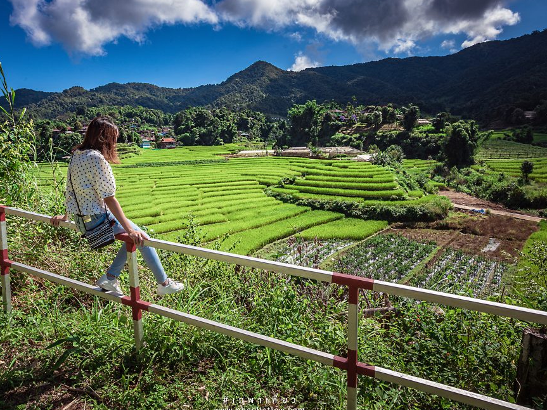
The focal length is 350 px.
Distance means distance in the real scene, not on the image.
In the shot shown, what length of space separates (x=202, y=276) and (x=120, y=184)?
23.8 meters

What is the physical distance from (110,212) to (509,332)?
242cm

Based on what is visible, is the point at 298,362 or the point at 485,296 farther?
the point at 485,296

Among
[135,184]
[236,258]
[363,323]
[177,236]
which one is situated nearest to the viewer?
[236,258]

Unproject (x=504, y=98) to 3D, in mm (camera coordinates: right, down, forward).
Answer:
(17564, -8144, 27342)

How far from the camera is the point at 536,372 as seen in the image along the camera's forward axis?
157 cm

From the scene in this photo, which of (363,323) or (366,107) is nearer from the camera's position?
(363,323)

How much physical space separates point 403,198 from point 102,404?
22.0 meters

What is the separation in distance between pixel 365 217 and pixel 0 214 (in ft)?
63.1

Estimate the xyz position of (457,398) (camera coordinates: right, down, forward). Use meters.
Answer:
(0.60, 0.64, 1.18)

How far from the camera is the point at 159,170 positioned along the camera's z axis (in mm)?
31042

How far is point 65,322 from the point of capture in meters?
2.10

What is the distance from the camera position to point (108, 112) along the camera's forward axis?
158 ft

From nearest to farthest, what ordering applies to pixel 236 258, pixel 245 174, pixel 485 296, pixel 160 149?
pixel 236 258, pixel 485 296, pixel 245 174, pixel 160 149

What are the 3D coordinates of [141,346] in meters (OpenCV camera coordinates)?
(-0.69, 0.73, 1.78)

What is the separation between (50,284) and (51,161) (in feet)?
5.29

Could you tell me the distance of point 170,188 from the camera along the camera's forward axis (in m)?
23.9

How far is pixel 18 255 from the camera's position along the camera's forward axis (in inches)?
116

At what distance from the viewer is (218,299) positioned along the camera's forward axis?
2.77m

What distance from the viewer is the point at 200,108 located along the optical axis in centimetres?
6174

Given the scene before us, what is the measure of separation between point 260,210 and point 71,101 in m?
42.9

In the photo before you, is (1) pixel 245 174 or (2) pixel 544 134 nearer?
(2) pixel 544 134

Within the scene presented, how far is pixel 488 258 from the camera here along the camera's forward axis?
15113mm
